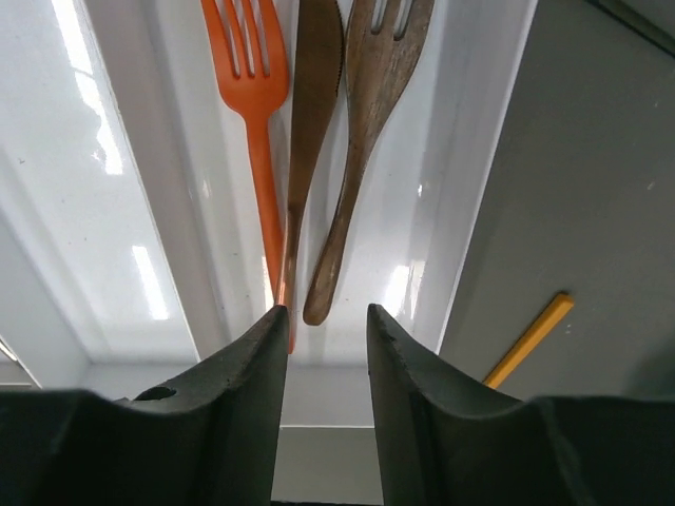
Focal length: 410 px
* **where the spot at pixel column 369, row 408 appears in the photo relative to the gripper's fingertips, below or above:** below
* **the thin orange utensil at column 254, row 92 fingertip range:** 3.1 inches
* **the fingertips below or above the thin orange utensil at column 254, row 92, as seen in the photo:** below
